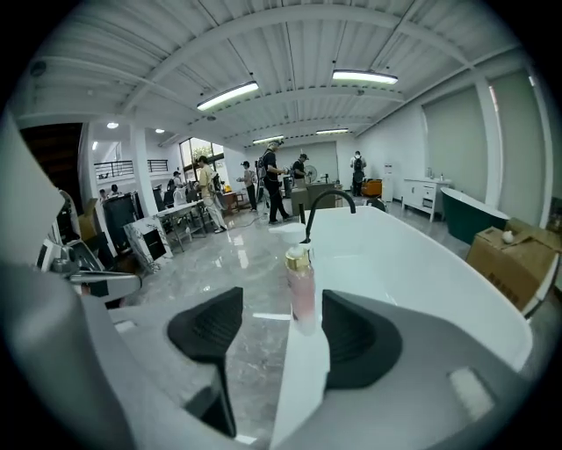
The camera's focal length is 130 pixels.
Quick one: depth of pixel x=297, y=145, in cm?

roughly 519.8 centimeters

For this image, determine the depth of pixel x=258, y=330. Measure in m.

roughly 0.773 meters

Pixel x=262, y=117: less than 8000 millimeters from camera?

yes

